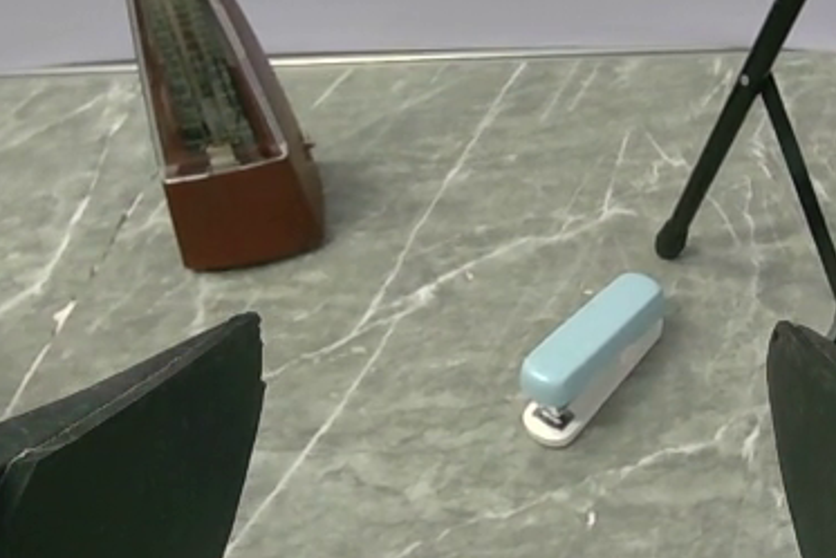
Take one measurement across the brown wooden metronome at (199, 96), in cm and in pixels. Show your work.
Physical size ~ 7.7 cm
Endpoints: (149, 107), (276, 80)
Apparent size = sqrt((276 - 149)**2 + (107 - 80)**2) = 130 px
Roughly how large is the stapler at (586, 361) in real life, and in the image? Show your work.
Physical size ~ 10.3 cm
Endpoints: (525, 423), (660, 288)
Apparent size = sqrt((660 - 525)**2 + (423 - 288)**2) = 191 px
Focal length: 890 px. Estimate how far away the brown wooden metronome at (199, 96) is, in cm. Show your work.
Depth = focal length * physical size / apparent size = 890 * 7.7 / 130 = 52.7 cm
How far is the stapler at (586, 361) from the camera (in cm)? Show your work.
Depth = focal length * physical size / apparent size = 890 * 10.3 / 191 = 48.0 cm
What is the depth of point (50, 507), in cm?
8.7
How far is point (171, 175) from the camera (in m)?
0.55
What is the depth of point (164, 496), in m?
0.11
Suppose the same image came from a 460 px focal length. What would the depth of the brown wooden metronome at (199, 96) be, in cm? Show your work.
Depth = focal length * physical size / apparent size = 460 * 7.7 / 130 = 27.2 cm
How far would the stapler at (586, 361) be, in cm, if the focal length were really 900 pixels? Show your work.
Depth = focal length * physical size / apparent size = 900 * 10.3 / 191 = 48.5 cm
